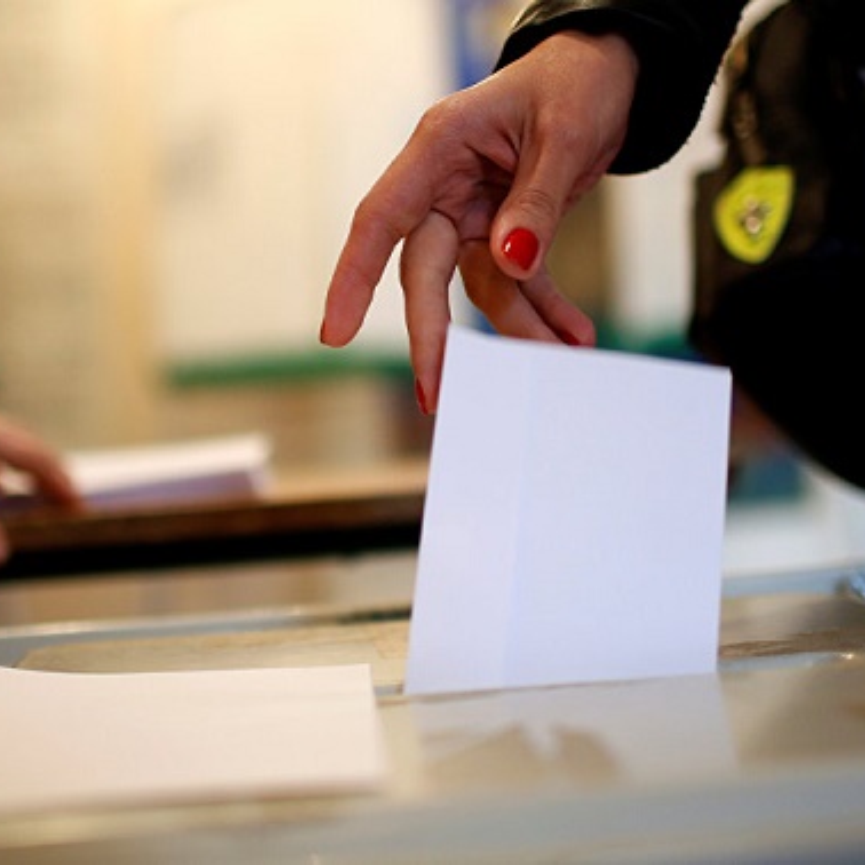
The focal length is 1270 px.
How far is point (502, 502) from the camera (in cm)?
37.9
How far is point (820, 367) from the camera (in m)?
0.607
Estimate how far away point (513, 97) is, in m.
0.450
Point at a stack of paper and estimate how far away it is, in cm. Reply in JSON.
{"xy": [143, 474], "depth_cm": 89.2}
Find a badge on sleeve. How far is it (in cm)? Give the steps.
Pixel: (754, 211)
Edge pixels: (733, 255), (776, 165)
Size in pixels = √((776 - 733)² + (255 - 165)²) = 100 px
True size ≈ 4.5 cm
Distance = focal length × true size / size in pixels = 1270 × 4.5 / 100 = 57.1 cm
